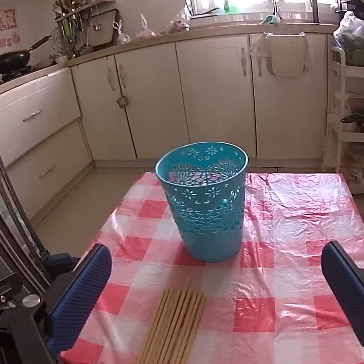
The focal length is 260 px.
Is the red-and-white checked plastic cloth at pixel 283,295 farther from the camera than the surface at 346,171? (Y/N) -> N.
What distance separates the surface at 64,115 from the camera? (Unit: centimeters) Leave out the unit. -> 141.4
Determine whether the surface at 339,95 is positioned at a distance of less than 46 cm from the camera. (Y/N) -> N.
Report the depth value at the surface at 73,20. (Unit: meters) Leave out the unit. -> 1.586
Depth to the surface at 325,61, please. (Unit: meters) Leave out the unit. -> 0.963
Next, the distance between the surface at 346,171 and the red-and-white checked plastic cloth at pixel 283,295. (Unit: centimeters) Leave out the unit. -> 93.7
